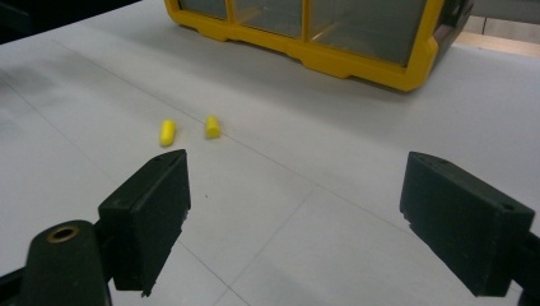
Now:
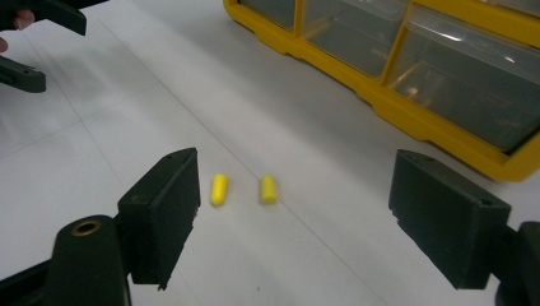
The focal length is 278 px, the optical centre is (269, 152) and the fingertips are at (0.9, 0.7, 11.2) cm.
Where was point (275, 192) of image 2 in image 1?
[218, 126]
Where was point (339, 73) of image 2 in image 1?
[270, 42]
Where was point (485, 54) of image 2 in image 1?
out of view
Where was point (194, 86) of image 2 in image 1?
[143, 72]
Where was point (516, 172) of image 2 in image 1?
[415, 77]
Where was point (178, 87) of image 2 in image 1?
[129, 74]
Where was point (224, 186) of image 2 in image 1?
[172, 130]
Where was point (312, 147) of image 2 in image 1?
[252, 96]
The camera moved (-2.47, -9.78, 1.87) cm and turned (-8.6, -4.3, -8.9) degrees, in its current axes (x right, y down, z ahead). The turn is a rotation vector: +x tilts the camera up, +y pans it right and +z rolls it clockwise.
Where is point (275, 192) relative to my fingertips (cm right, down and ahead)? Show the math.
Same point in image 1: (218, 126)
Lens distortion: small
Without the rotation = (218, 126) rotated by (8.6, 4.3, 8.9) degrees = (246, 77)
Shift in y = 77 − 192 = -115 px
Pixels from centre = 77 − 152 = -75 px
Depth = (focal length × move down − pixels from centre × move ahead) / shift = (278 × (-9.78) − (-75) × 1.87) / (-115) = (-2718.84 − (-140.25)) / (-115) = -2578.59 / (-115) = 22.4 cm
Right of the camera = (x − centre x) × depth / focal length = (275 − 269) × 22.4 / 278 = 0.5 cm
Down from the camera = (y − centre y) × depth / focal length = (192 − 152) × 22.4 / 278 = 3.2 cm
Offset = (right, down, depth) − fingertips = (0.5, 3.2, 22.4) − (0.9, 0.7, 11.2) = (-0.4, 2.5, 11.2) cm
Is that point where the fingertips would close? no
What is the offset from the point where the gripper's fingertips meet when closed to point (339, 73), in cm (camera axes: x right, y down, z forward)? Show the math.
Same point in image 1: (270, 42)
Lens distortion: small
Without the rotation = (270, 42) rotated by (8.6, 4.3, 8.9) degrees = (314, -7)
Shift in y = -7 − 73 = -80 px
Pixels from centre = -7 − 152 = -159 px
Depth = (focal length × move down − pixels from centre × move ahead) / shift = (278 × (-9.78) − (-159) × 1.87) / (-80) = (-2718.84 − (-297.33)) / (-80) = -2421.51 / (-80) = 30.3 cm
Right of the camera = (x − centre x) × depth / focal length = (339 − 269) × 30.3 / 278 = 7.6 cm
Down from the camera = (y − centre y) × depth / focal length = (73 − 152) × 30.3 / 278 = -8.6 cm
Offset = (right, down, depth) − fingertips = (7.6, -8.6, 30.3) − (0.9, 0.7, 11.2) = (6.7, -9.3, 19.1) cm
Is that point where the fingertips would close? no
